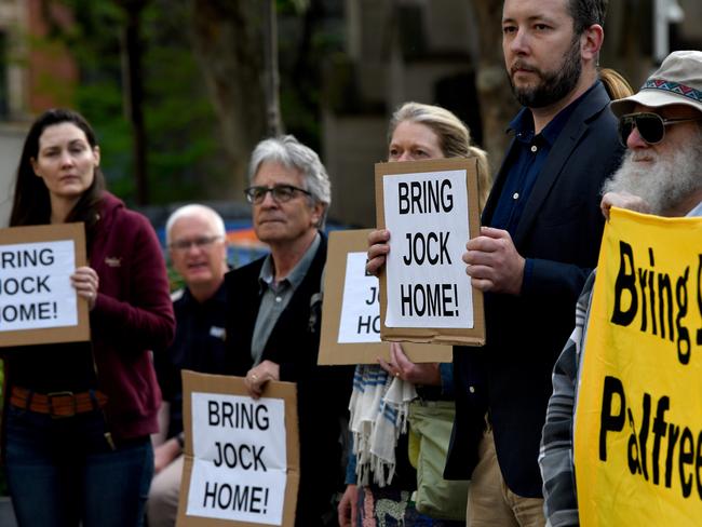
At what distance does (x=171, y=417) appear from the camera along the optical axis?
14625 mm

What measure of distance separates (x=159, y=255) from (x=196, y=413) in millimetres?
719

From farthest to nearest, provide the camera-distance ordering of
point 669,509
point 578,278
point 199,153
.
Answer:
point 199,153
point 578,278
point 669,509

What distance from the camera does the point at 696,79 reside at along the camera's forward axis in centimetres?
630

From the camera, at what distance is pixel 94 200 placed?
1136 cm

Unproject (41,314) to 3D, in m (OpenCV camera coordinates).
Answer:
(-1.28, 0.21, 10.87)

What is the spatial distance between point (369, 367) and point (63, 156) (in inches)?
81.8

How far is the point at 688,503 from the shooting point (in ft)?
18.8

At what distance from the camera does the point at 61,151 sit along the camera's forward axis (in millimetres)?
11305

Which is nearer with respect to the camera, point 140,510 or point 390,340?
point 390,340

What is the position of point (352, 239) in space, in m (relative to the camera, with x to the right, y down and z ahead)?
(0.01, -0.09, 10.26)

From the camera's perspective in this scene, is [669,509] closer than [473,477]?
Yes

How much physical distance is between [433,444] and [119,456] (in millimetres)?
2139

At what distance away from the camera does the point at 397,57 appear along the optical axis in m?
45.5

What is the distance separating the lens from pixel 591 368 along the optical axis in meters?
6.38

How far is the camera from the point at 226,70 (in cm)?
3516

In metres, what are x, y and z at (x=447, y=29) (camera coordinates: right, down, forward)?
(1.62, -3.93, 44.06)

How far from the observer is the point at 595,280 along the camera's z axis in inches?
257

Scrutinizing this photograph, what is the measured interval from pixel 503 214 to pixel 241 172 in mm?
28616

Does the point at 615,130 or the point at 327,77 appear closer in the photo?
the point at 615,130

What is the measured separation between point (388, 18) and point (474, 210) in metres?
41.7

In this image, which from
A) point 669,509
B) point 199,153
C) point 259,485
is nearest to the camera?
point 669,509

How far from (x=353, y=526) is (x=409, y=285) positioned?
217cm
